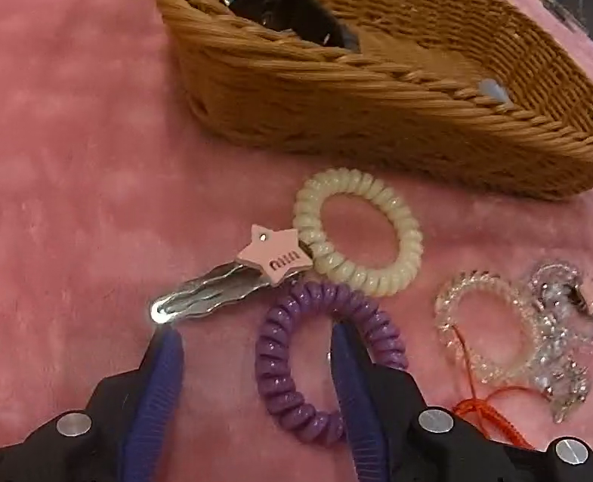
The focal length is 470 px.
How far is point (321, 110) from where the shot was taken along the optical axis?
0.157 metres

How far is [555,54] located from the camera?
28.9 centimetres

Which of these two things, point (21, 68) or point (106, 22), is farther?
point (106, 22)

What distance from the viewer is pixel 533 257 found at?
21.4 cm

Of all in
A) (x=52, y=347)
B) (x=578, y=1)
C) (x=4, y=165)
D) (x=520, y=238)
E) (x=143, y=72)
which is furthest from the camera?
(x=578, y=1)

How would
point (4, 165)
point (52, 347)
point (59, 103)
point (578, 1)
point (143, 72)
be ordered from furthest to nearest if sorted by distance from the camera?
point (578, 1), point (143, 72), point (59, 103), point (4, 165), point (52, 347)

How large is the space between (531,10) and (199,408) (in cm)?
83.8

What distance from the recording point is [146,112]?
0.172 meters

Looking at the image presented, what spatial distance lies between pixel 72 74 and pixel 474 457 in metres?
0.190

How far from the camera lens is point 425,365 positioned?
15.3cm

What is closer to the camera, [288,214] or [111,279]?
[111,279]

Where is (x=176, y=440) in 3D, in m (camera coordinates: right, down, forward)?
(-0.030, 0.052, 0.109)

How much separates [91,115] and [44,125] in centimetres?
1.9

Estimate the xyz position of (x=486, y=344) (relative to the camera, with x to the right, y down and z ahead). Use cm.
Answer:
(7.3, 4.0, 16.7)

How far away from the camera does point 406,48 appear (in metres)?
0.289

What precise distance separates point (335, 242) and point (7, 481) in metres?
0.132

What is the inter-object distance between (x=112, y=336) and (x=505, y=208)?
0.662 ft

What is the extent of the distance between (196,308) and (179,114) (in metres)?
0.086

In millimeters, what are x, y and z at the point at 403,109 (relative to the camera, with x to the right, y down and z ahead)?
(35, -42, 143)

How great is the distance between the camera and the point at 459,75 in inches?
11.73

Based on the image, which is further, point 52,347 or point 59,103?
point 59,103

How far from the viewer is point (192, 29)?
0.389 ft

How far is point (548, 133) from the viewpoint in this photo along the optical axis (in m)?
0.171
